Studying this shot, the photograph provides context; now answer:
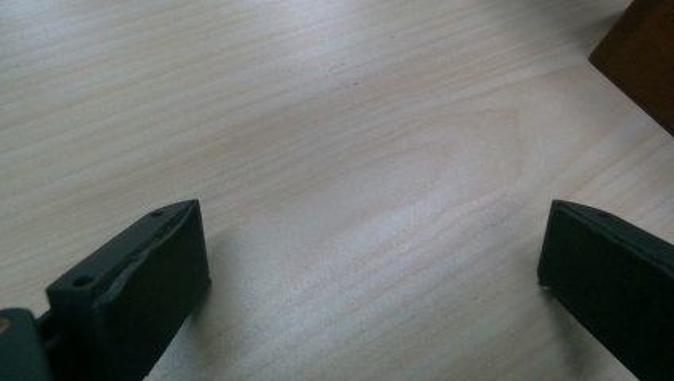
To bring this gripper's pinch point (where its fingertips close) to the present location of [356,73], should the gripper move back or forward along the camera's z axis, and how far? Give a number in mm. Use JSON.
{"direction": "forward", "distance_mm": 21}

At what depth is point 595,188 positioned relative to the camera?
0.112m

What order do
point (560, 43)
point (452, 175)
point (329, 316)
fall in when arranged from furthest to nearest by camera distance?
point (560, 43) → point (452, 175) → point (329, 316)

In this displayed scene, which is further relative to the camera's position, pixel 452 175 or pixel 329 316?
pixel 452 175

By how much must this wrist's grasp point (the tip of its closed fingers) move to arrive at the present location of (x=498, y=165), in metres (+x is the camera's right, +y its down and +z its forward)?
(0.045, -0.016, 0.002)

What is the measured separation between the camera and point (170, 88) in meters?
0.130

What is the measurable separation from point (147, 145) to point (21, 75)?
64 mm

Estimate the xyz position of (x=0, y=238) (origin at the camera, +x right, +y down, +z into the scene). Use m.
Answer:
(-0.101, 0.014, 0.103)

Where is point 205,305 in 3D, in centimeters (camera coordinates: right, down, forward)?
(-3.6, 3.2, 9.5)

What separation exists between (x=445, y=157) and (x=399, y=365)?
6.7 cm

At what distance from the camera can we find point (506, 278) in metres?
0.098

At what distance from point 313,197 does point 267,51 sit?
0.069 metres

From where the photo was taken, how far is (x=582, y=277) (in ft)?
0.243

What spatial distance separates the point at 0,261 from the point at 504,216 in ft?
0.494

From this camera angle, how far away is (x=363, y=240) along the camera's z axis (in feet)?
0.339

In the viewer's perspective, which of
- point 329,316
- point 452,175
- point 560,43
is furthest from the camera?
point 560,43

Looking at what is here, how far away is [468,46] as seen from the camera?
143 millimetres

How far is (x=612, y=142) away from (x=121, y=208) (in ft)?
0.549

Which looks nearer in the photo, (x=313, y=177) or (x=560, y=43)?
(x=313, y=177)

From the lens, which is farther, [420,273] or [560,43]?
[560,43]

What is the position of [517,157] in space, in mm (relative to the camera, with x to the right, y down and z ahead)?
(62, -11, 118)

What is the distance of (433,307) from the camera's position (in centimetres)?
9.5

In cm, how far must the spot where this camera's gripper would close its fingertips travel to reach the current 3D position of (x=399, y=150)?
2.5

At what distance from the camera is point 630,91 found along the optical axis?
12.9cm

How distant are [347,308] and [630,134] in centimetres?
11.9

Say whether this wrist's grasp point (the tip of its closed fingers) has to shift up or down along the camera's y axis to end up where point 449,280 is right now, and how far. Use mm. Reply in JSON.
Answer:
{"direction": "down", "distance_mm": 18}

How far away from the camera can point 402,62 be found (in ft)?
0.453
